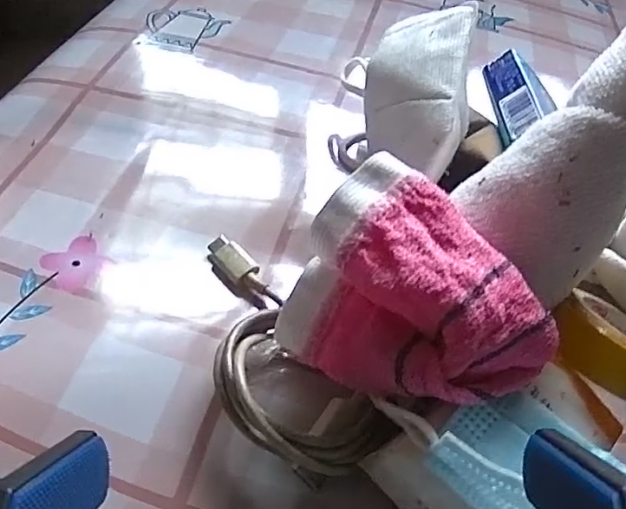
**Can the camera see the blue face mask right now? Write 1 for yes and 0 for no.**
1

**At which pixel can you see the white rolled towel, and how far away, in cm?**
[564, 166], 18.8 cm

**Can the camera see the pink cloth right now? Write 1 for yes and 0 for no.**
1

